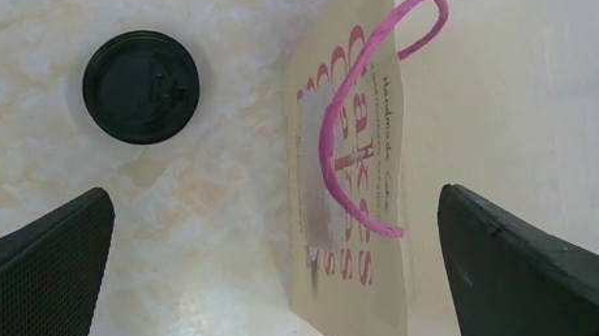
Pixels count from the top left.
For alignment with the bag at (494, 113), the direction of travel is right.
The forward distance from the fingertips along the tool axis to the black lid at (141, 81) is 0.25 meters.
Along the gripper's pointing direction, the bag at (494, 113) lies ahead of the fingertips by 0.09 meters.
